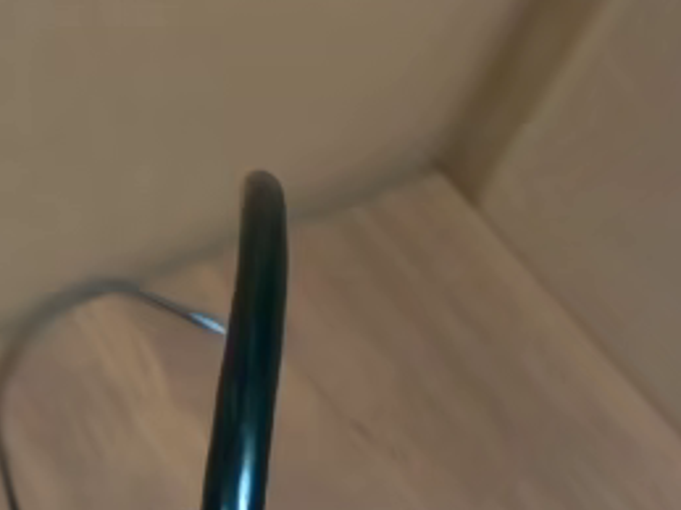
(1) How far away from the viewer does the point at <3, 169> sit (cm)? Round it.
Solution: Approx. 54 cm.
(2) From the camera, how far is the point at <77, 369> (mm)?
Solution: Approx. 661 mm.
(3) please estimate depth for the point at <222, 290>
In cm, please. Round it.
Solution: Approx. 75 cm.
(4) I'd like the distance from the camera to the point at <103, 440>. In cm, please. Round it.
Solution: Approx. 63 cm.
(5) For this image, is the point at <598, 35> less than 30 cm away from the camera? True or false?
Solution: False.
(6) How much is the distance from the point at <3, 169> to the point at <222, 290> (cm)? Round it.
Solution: Approx. 26 cm.
